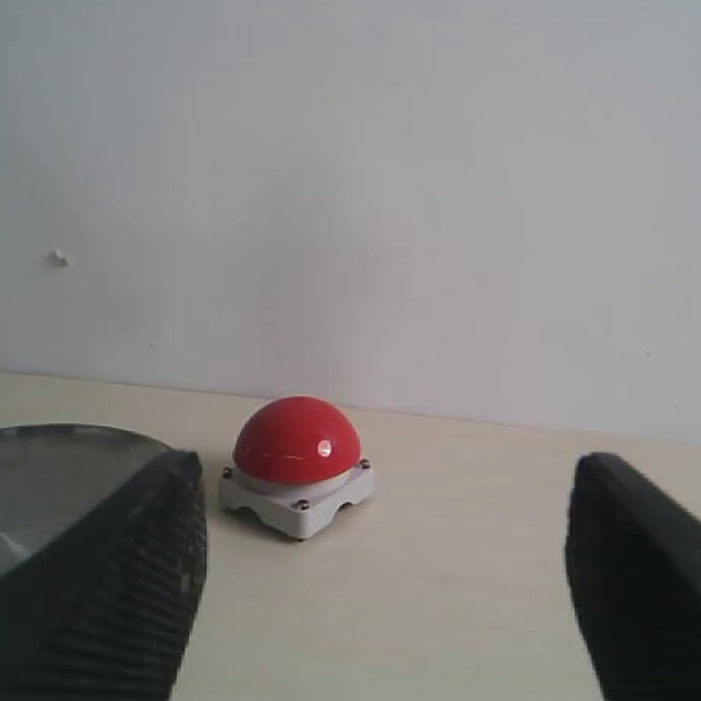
From the lens, the red button is about 526 mm away.
The real-world width of the red button is close to 84 mm.
